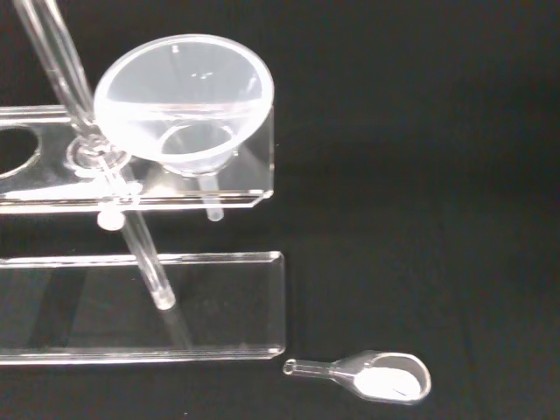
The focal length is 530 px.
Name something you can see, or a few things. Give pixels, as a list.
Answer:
- transparent two-tier acrylic stand (141, 306)

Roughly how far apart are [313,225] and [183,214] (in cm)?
12.5

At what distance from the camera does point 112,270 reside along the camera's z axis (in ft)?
1.55

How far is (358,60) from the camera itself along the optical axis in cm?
65.0

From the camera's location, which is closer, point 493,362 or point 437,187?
point 493,362

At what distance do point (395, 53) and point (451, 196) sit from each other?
22.4 centimetres

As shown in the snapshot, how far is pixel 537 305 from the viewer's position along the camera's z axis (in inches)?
17.42

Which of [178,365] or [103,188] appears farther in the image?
[178,365]

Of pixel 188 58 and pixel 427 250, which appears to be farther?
pixel 427 250

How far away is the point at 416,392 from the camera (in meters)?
0.40

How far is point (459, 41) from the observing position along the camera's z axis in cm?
65.1

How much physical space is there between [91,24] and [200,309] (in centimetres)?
38.5

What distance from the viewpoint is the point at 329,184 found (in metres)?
0.53

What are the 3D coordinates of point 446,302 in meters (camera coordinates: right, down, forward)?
(0.136, 0.076, 0.446)

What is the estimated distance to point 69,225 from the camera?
506 millimetres

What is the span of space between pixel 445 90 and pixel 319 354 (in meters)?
0.35

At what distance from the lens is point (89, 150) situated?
0.990ft

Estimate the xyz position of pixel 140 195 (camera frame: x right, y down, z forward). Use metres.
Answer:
(-0.077, -0.008, 0.290)
